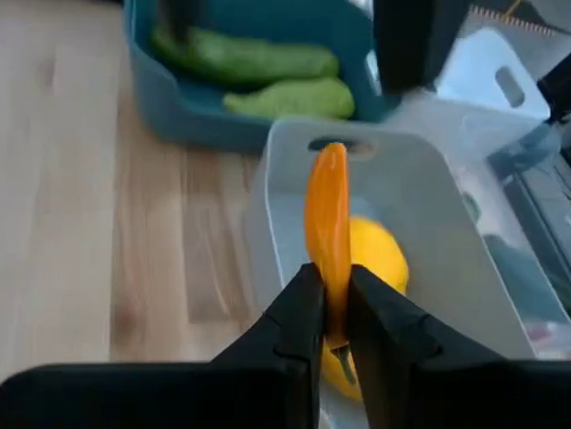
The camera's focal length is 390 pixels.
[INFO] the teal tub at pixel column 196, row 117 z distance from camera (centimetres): 26
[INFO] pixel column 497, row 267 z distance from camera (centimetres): 31
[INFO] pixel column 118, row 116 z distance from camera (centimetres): 29
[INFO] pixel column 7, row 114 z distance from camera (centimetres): 26
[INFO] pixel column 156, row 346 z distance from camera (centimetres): 22
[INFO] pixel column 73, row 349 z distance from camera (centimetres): 21
